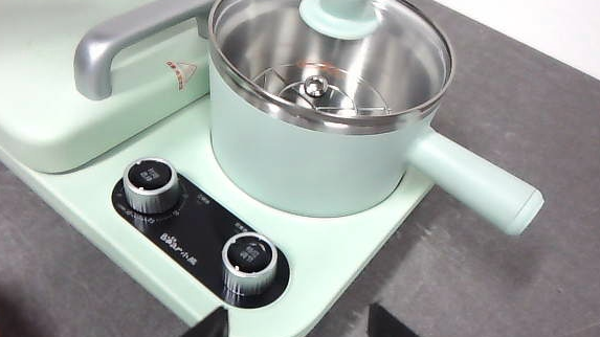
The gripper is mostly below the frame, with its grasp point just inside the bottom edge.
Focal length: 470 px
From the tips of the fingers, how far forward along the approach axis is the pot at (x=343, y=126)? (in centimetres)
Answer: The along-axis distance from the fingertips to the pot at (x=343, y=126) works out to 15.6 cm.
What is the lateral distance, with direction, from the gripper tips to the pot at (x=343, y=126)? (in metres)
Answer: The left/right displacement of the pot at (x=343, y=126) relative to the tool tip is 0.025 m to the right.
